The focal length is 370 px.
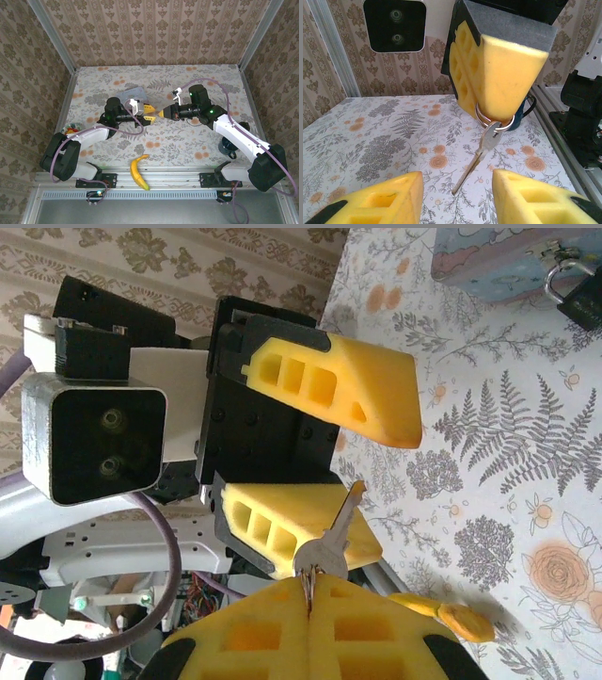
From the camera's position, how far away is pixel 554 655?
25.5cm

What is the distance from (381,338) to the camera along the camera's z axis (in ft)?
1.573

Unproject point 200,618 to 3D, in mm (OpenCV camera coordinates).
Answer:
(-271, 429, 952)

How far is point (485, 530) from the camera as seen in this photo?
314 millimetres

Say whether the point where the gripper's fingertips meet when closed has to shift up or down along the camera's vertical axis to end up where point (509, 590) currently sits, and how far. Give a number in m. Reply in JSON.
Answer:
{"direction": "down", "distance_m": 0.074}

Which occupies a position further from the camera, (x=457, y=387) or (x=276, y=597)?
(x=457, y=387)

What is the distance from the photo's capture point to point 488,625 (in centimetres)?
28.5

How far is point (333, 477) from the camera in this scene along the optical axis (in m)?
0.187

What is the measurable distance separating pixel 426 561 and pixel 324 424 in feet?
0.818

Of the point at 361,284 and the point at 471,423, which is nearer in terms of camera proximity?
the point at 471,423

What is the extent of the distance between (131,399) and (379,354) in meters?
0.086

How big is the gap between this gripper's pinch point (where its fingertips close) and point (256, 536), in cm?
5.2

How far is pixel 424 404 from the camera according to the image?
1.301ft

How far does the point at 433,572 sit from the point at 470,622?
0.075 m

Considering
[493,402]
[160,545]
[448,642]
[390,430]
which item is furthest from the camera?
[160,545]

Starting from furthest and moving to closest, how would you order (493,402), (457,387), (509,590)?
(457,387) > (493,402) > (509,590)

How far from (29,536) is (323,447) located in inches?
11.11

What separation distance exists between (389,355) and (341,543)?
6.1 cm

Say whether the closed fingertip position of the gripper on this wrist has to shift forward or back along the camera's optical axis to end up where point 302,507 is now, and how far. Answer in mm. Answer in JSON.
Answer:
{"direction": "forward", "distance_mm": 50}

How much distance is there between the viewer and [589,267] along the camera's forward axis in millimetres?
238

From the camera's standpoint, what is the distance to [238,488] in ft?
0.485

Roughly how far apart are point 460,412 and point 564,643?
20.2 cm

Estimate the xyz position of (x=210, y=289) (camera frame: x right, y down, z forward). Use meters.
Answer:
(-0.160, -0.283, 0.626)

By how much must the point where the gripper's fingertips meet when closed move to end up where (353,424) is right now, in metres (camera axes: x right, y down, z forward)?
(0.013, -0.044, 0.014)

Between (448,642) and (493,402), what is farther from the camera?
(493,402)

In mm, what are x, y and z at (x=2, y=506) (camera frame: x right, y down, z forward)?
(-240, 43, 289)

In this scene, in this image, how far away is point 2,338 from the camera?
55.2cm
